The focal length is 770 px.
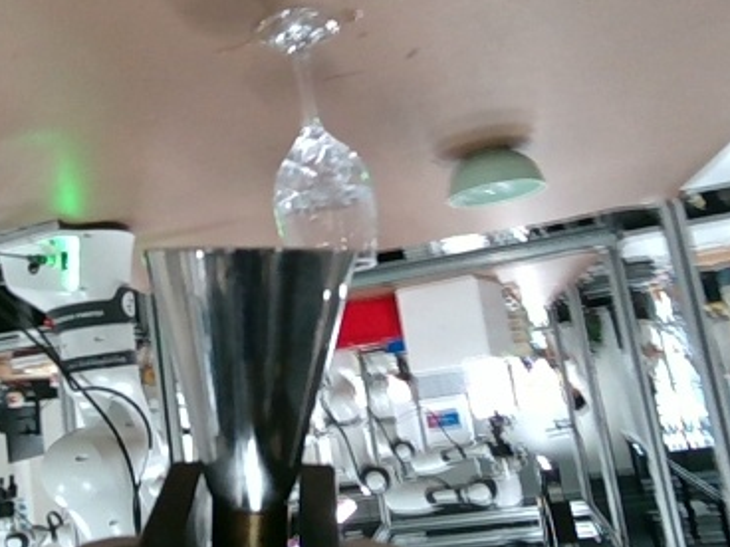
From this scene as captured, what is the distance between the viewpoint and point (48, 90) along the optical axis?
2.067 feet

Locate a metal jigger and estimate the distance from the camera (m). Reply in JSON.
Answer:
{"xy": [248, 367], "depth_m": 0.146}

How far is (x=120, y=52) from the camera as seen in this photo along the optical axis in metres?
0.584

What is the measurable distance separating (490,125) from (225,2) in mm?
482

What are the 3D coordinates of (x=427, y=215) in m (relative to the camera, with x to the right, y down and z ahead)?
(0.114, -0.110, 1.456)

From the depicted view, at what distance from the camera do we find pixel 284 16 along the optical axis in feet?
1.894

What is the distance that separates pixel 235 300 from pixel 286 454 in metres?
0.033

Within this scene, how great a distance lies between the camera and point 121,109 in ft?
2.290

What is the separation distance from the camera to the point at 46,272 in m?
1.086

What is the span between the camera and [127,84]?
2.119 ft

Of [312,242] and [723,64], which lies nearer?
[312,242]

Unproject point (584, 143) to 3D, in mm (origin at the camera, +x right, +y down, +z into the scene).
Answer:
(310, -186, 1119)

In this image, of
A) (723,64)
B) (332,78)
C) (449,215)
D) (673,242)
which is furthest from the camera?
(673,242)

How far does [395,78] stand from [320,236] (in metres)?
0.243

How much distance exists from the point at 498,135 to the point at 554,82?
0.558ft

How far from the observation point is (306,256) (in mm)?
144

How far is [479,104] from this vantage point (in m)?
0.865

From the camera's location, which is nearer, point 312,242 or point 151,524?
point 151,524
